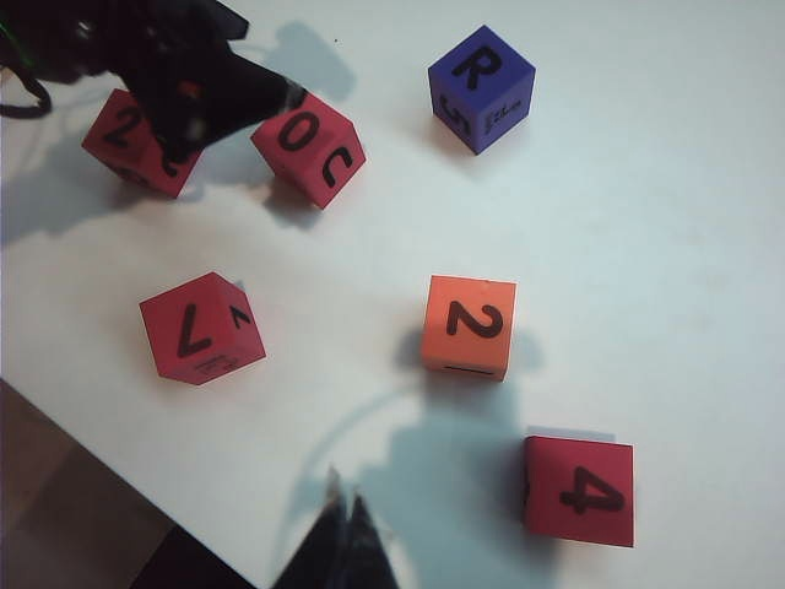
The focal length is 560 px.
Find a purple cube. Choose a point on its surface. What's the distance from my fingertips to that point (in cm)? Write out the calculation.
Where the fingertips would meet: at (347, 509), depth ≈ 9.6 cm
Purple cube: at (481, 82), depth ≈ 36.4 cm
Forward = object depth - fingertip depth = 36.4 - 9.6 = 26.8 cm
Right of the fingertips ≈ 6.2 cm
Down from the fingertips ≈ -17.4 cm
Straight-line distance = sqrt(forward^2 + right^2 + down^2) = sqrt(26.8^2 + 6.2^2 + (-17.4)^2) = 32.5 cm
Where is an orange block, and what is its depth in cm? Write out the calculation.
Location: (467, 331)
Edges: (462, 372), (473, 279)
Size in pixels = sqrt((473 - 462)^2 + (372 - 279)^2) = 94 px
Actual size ≈ 5.5 cm
Distance = focal length * actual size / size in pixels = 560 * 5.5 / 94 = 32.8 cm
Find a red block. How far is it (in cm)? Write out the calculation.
Location: (200, 325)
Edges: (152, 350), (251, 309)
Size in pixels = sqrt((251 - 152)^2 + (350 - 309)^2) = 107 px
Actual size ≈ 6.8 cm
Distance = focal length * actual size / size in pixels = 560 * 6.8 / 107 = 35.6 cm
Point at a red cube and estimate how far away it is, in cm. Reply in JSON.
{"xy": [120, 140], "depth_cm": 38.7}
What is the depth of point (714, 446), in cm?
33.2
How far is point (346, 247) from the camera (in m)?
0.398
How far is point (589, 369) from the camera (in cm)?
35.4
